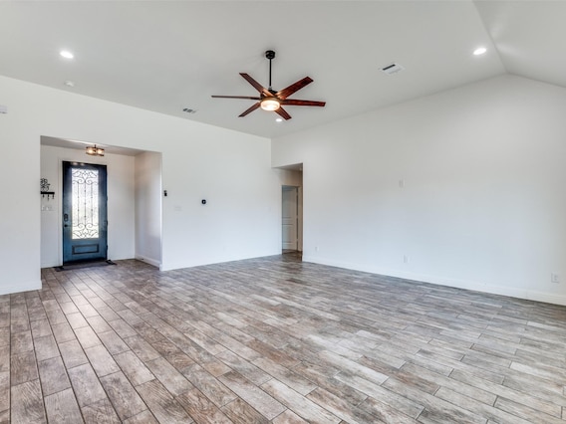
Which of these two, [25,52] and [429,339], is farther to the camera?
[25,52]

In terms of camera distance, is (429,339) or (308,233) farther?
(308,233)

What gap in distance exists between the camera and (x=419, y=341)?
2.86 meters

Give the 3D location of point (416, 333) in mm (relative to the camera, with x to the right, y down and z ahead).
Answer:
(1426, 1312, 3048)

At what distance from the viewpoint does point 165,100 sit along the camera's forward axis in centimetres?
522

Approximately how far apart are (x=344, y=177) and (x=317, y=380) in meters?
4.87

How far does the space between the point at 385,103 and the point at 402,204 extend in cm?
199

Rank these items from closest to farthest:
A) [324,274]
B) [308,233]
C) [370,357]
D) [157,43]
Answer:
1. [370,357]
2. [157,43]
3. [324,274]
4. [308,233]

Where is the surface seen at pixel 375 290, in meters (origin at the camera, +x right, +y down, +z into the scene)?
(1.51, 1.29, 4.66)

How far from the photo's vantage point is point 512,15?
9.43ft

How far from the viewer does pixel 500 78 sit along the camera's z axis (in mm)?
4363

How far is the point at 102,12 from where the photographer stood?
2882mm

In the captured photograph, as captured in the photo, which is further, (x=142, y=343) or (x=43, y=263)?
(x=43, y=263)

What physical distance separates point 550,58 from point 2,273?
805 centimetres

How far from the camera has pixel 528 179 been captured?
4187 millimetres

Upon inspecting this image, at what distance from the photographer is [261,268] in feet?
20.9

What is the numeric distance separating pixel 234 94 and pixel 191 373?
14.1 ft

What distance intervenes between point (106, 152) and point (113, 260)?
273 centimetres

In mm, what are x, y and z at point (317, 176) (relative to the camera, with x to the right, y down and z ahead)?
(850, -875, 7022)

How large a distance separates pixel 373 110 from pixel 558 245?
375 centimetres

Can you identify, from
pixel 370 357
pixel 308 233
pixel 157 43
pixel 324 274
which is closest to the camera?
pixel 370 357

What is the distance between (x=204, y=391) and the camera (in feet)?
6.74

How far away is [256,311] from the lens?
3.69m
